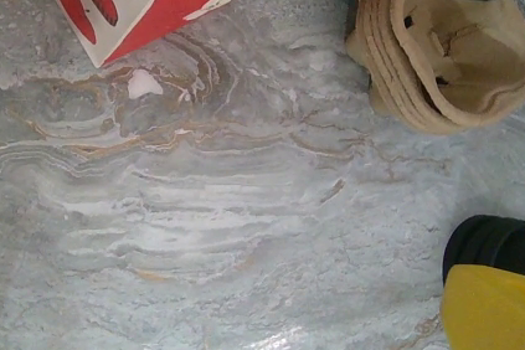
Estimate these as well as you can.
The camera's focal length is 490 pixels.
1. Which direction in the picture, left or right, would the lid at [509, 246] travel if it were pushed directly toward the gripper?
left
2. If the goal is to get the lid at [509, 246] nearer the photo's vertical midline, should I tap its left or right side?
right
